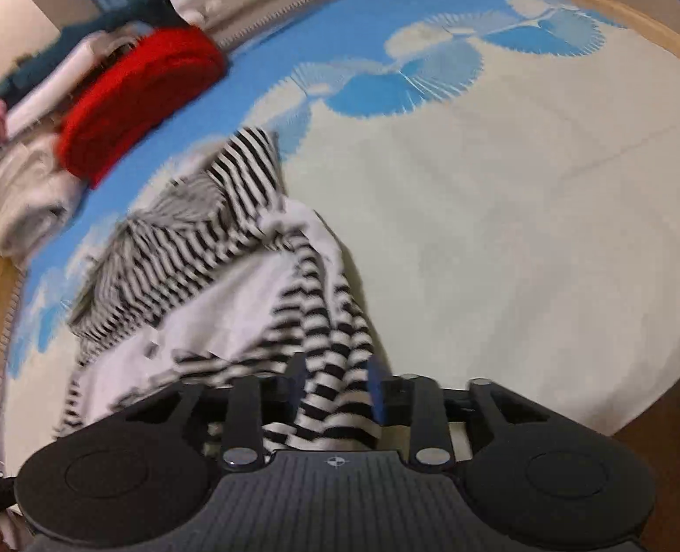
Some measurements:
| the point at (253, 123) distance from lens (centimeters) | 52.8 |
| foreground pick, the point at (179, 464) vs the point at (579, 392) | point at (179, 464) |
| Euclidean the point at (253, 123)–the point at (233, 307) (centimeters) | 37.3 |
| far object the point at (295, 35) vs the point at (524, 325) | point at (295, 35) |
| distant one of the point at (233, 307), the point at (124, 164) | point at (124, 164) |
